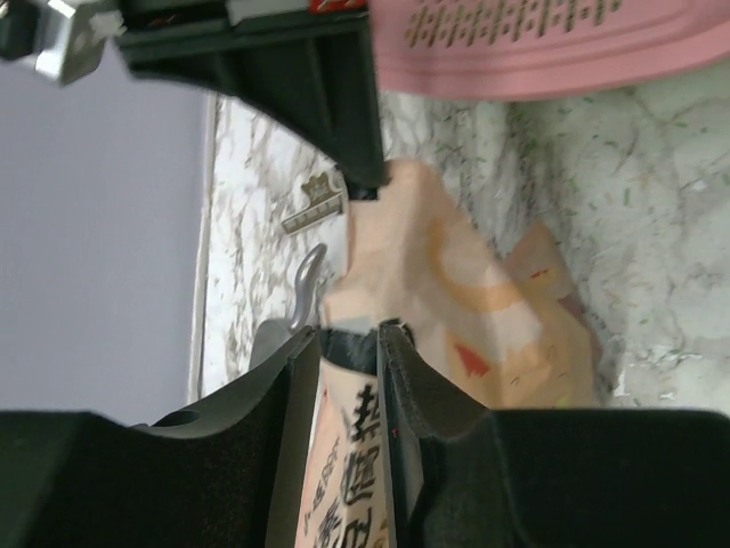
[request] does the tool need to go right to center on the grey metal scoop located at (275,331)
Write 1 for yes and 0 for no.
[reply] 0
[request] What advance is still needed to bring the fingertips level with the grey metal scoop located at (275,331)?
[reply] 17.9 cm.
